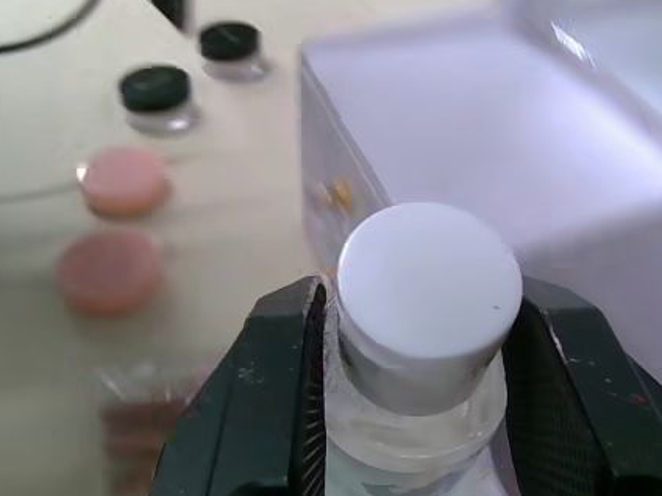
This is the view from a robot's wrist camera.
checking depth order, the white cap at pixel (428, 287) or the spot at (603, 177) nearer the camera? Tell me briefly. The nearer one is the white cap at pixel (428, 287).
checking depth order, the spot at (328, 89) or the spot at (373, 334) nearer the camera? Tell me briefly. The nearer one is the spot at (373, 334).
Give me the depth of the spot at (403, 435). Tell me briefly. Approximately 0.088m.
depth of the spot at (367, 303)
Tell me briefly. Depth: 0.074m.
Give me the depth of the spot at (491, 237). Tell me briefly. Depth: 0.081m.
How far from the camera would you say the spot at (470, 258) is? Tell me briefly. It's roughly 0.079m from the lens.
Measure how far the white cap at pixel (428, 287) and the spot at (367, 303) are from each other. Tell me briefly. approx 0.008m
